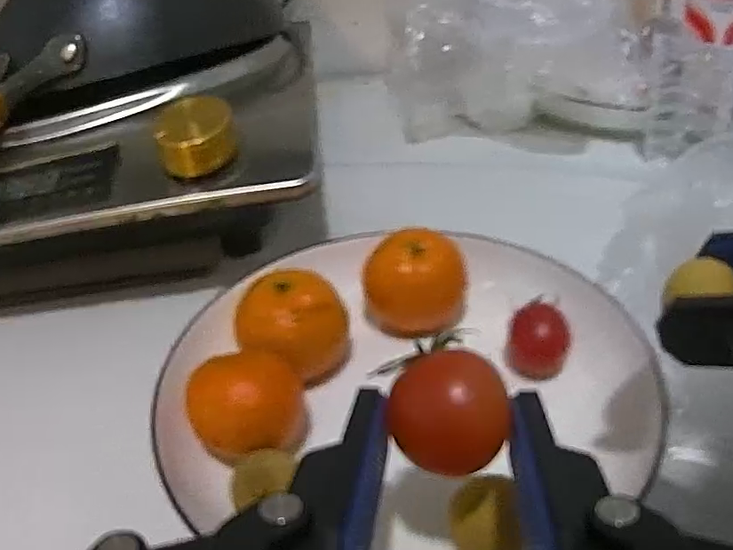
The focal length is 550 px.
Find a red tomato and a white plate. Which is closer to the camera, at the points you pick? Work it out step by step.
Red tomato: pixel (446, 414), depth ≈ 10.7 cm
White plate: pixel (604, 402), depth ≈ 18.9 cm
Compare the depths: 10.7 < 18.9
Closer to the camera: red tomato
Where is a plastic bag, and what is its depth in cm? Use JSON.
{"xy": [510, 5], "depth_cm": 34.5}
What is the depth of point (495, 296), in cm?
23.9
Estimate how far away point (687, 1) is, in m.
0.314
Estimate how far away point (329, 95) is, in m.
0.556
